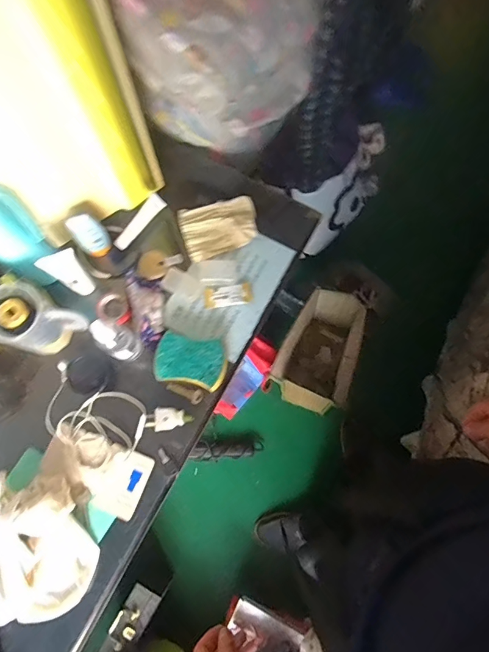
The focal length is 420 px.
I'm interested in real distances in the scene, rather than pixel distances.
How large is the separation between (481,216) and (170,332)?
1524mm

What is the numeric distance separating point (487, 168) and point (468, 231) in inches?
11.33

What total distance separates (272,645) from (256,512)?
13.18 inches

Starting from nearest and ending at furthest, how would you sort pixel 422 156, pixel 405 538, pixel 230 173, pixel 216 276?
pixel 216 276
pixel 230 173
pixel 405 538
pixel 422 156

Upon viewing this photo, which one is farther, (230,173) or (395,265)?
(395,265)

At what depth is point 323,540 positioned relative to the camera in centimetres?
125.5

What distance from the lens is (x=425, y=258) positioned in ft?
6.358

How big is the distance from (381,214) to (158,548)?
164.6 cm

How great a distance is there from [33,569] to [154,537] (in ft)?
2.402

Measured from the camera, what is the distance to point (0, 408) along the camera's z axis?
708 millimetres

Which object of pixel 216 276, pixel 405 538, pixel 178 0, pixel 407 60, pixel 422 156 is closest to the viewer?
pixel 178 0

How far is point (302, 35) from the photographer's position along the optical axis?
0.546 metres

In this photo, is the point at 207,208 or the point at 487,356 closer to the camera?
the point at 207,208

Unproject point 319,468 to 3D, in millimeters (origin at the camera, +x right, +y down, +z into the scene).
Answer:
(241, 456, 1337)

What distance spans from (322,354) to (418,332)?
1.192 feet

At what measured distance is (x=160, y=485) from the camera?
0.613 m

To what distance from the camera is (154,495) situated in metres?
0.611

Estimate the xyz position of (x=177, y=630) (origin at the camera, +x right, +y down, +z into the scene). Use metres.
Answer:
(-0.180, 0.815, 1.116)

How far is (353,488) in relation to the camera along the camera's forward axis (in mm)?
1298

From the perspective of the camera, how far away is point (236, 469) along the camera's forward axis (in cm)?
134.9

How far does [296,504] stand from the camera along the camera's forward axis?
4.301 ft

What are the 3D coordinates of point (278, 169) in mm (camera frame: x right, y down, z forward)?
(102, -474, 1265)

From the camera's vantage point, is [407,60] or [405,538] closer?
[405,538]
